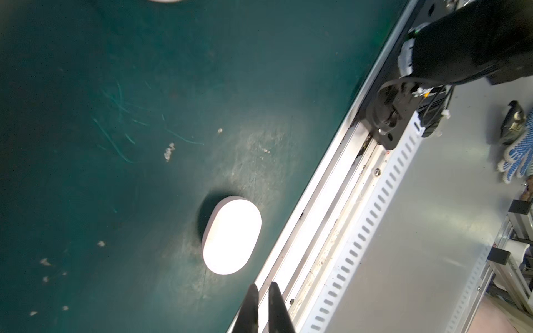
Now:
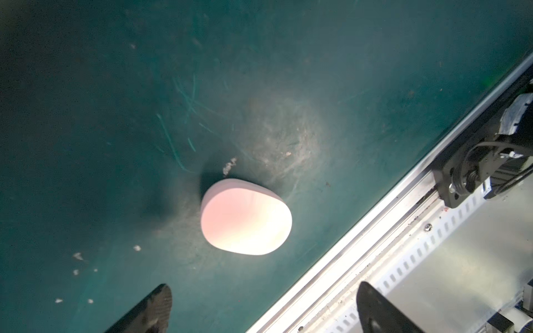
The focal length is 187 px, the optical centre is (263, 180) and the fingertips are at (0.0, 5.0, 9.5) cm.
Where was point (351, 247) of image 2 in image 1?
[312, 206]
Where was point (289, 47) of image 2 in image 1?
[194, 46]
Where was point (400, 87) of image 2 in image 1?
[303, 60]
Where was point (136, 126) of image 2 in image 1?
[77, 132]
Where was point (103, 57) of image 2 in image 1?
[37, 82]
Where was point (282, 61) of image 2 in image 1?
[190, 58]
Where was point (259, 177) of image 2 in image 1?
[200, 155]
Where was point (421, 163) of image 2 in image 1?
[347, 117]
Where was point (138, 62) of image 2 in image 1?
[67, 80]
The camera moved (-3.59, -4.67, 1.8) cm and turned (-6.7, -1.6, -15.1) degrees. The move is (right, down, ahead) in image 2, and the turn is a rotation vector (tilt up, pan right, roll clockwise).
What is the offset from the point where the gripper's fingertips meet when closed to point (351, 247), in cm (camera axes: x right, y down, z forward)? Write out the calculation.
Same point in image 1: (312, 206)
Lens distortion: small
With the camera's turn undone = (312, 206) rotated by (6.7, 1.6, 15.1) degrees = (311, 197)
Parallax in y = 197 − 247 = -50 px
Pixels from centre = 197 − 180 = 17 px
Depth = (focal length × move down − pixels from centre × move ahead) / parallax = (187 × (-4.67) − 17 × 1.8) / (-50) = (-873.29 − 30.6) / (-50) = -903.89 / (-50) = 18.1 cm
Right of the camera ≈ 8.5 cm
Down from the camera ≈ 6.1 cm
From the fingertips = (right, down, depth) − fingertips = (8.5, 6.1, 18.1) − (0.0, 5.0, 9.5) = (8.5, 1.1, 8.6) cm
Would closing now pinch that exact spot? no
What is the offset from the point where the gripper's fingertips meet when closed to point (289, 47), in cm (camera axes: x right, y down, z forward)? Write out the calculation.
Same point in image 1: (194, 46)
Lens distortion: small
With the camera's turn undone = (194, 46) rotated by (6.7, 1.6, 15.1) degrees = (237, -4)
Parallax in x = 237 − 289 = -52 px
Pixels from centre = 237 − 263 = -26 px
Depth = (focal length × move right − pixels from centre × move ahead) / parallax = (187 × (-3.59) − (-26) × 1.8) / (-52) = (-671.33 − (-46.8)) / (-52) = -624.53 / (-52) = 12.0 cm
Right of the camera ≈ 1.7 cm
Down from the camera ≈ -8.0 cm
From the fingertips = (right, down, depth) − fingertips = (1.7, -8.0, 12.0) − (0.0, 5.0, 9.5) = (1.7, -13.0, 2.5) cm
Would closing now pinch that exact spot? no
